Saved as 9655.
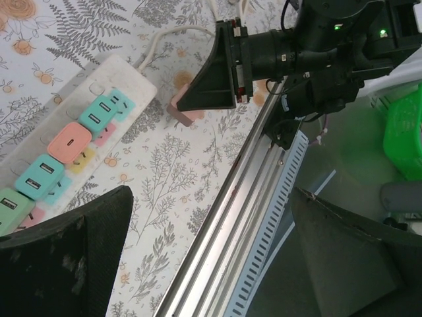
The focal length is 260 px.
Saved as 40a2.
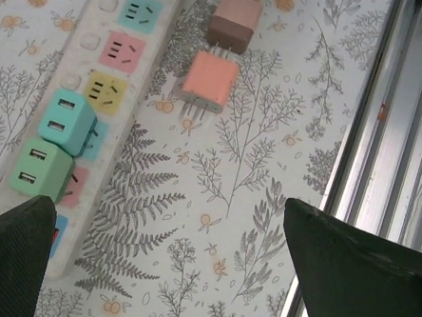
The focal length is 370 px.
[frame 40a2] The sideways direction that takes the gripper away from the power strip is right.
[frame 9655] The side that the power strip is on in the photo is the left.
